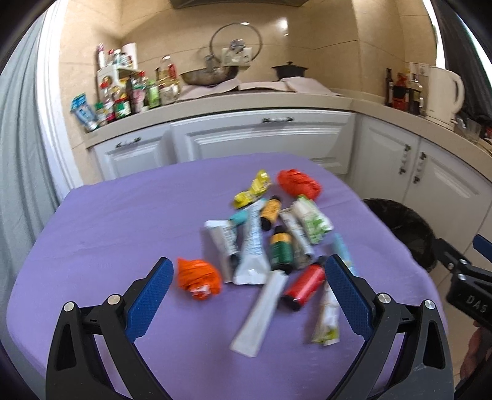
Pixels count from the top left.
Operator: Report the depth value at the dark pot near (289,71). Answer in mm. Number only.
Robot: 785
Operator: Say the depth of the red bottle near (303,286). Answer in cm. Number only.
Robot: 16.5
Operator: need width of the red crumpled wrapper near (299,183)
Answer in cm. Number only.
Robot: 4.6
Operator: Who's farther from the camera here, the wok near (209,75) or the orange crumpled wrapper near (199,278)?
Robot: wok
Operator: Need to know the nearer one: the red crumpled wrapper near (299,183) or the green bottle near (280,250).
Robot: green bottle
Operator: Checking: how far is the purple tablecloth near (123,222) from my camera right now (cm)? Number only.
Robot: 29.9
